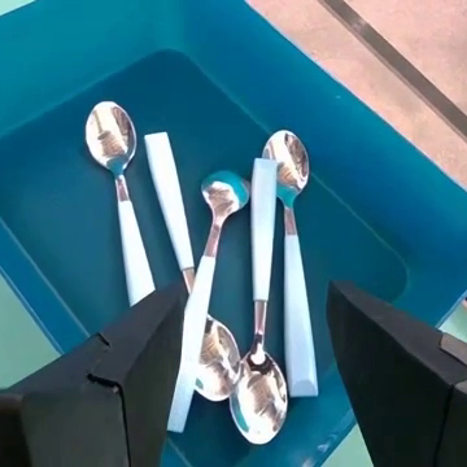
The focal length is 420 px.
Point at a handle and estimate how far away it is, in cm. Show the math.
Position in the image: (200, 292)
Edges: (177, 430), (205, 256)
Apparent size = sqrt((205 - 177)^2 + (430 - 256)^2) = 176 px
Actual size: about 8.9 cm
Distance from the camera = focal length * actual size / apparent size = 420 * 8.9 / 176 = 21.2 cm
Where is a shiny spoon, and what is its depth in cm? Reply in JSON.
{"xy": [258, 401], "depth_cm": 20.4}
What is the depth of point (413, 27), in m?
1.687
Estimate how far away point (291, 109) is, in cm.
26.3
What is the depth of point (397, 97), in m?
1.523
